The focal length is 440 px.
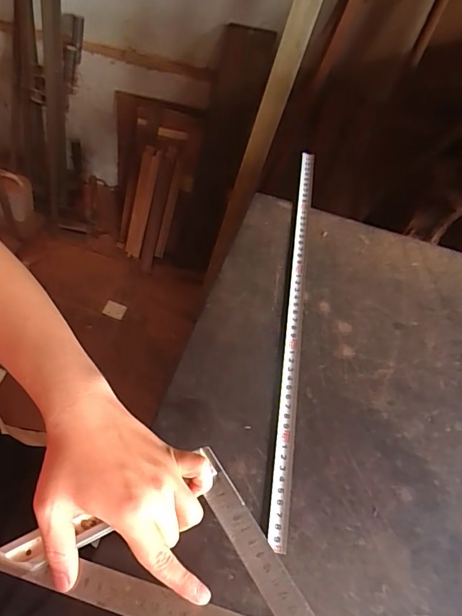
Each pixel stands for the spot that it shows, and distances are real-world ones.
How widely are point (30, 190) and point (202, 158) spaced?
0.62 m

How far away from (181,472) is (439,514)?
0.23 metres

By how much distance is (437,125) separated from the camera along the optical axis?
1339 millimetres

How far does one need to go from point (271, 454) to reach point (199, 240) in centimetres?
121.9

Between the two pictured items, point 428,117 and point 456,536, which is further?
point 428,117

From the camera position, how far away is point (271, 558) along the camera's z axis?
0.31 m

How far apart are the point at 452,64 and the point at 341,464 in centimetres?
114.3

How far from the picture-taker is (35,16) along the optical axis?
1.39 m

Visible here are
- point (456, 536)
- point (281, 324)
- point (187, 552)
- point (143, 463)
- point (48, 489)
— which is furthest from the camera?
point (281, 324)

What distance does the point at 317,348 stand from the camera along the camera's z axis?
0.47m

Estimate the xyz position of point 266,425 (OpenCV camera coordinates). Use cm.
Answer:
(2.6, 11.2, 40.2)

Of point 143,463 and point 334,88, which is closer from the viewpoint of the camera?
point 143,463

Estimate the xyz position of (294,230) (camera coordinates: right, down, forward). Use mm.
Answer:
(61, -80, 551)

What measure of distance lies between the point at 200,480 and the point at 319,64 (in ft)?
3.87

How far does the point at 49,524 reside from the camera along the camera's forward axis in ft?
0.86

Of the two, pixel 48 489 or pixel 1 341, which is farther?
pixel 1 341

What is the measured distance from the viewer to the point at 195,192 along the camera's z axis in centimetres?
149.6

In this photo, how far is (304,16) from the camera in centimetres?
93.0

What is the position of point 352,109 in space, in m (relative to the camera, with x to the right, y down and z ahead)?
(0.282, -0.494, 1.345)

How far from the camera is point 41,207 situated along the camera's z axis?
1671mm

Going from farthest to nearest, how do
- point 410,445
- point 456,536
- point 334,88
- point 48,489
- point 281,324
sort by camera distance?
point 334,88
point 281,324
point 410,445
point 456,536
point 48,489

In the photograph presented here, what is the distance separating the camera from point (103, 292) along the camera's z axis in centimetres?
149.9

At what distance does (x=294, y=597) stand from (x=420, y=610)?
0.11 metres
